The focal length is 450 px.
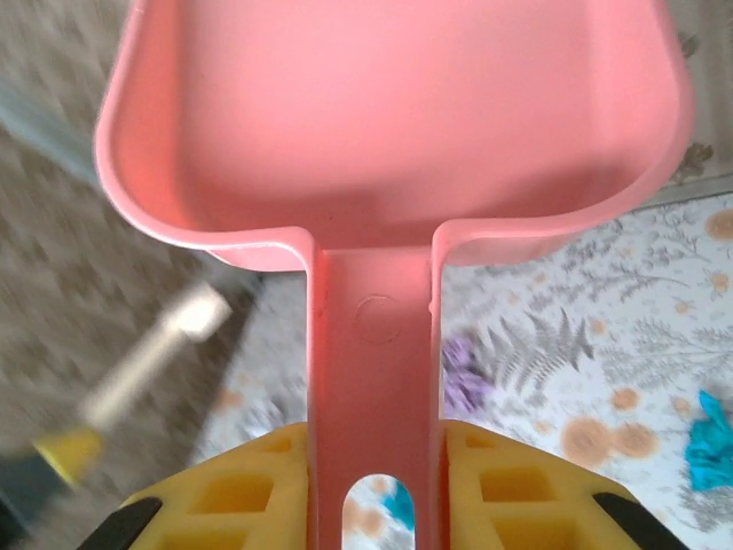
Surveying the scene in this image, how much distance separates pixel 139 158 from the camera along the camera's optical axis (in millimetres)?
115

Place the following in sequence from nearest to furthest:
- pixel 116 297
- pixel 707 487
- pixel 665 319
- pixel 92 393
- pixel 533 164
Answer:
pixel 533 164 → pixel 707 487 → pixel 665 319 → pixel 92 393 → pixel 116 297

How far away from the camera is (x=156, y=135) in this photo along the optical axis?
124mm

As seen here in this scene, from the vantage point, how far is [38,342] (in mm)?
676

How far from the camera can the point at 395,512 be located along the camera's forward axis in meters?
0.49

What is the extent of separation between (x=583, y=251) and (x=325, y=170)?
0.49 meters

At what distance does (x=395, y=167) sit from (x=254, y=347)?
76.0cm

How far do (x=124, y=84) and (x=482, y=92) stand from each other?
0.321ft

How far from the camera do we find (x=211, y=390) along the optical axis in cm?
88.9

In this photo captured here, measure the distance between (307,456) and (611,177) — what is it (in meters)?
0.10

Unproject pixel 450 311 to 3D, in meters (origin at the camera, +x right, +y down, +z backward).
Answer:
(0.109, 0.049, -0.606)

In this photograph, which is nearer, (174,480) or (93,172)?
(174,480)

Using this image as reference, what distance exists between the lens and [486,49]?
13.1 centimetres

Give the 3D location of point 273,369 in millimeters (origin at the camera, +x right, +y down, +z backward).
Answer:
(-166, 163, -769)

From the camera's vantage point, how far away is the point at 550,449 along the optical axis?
0.44 meters

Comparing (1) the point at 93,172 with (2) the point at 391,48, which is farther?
(1) the point at 93,172

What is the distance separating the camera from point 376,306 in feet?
0.29
